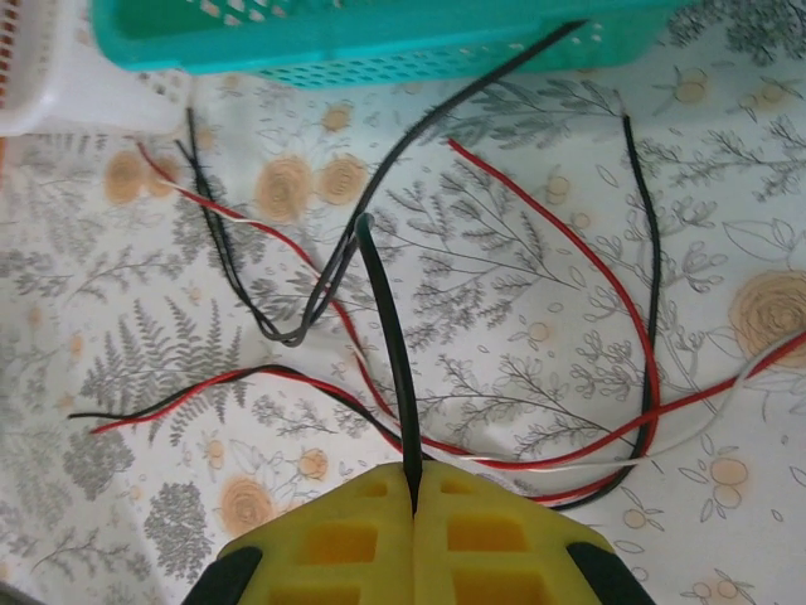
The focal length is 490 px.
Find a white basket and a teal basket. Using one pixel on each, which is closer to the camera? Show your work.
White basket: pixel (57, 81), depth ≈ 22.3 cm
Teal basket: pixel (297, 43), depth ≈ 16.7 cm
Depths: 16.7 < 22.3
Closer to the camera: teal basket
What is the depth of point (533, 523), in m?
0.07
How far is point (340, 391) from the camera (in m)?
0.27
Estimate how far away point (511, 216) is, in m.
0.24
